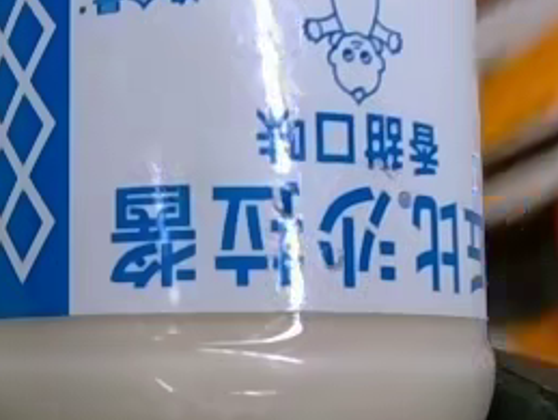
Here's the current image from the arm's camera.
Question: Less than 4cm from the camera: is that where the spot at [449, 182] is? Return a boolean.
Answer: false

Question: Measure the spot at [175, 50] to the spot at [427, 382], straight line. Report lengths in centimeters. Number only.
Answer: 3.5

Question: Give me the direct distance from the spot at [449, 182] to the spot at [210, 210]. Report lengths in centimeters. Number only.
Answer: 2.5

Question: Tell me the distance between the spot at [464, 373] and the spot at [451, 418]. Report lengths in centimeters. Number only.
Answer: 0.4

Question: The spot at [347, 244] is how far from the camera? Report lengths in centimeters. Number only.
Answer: 7.3

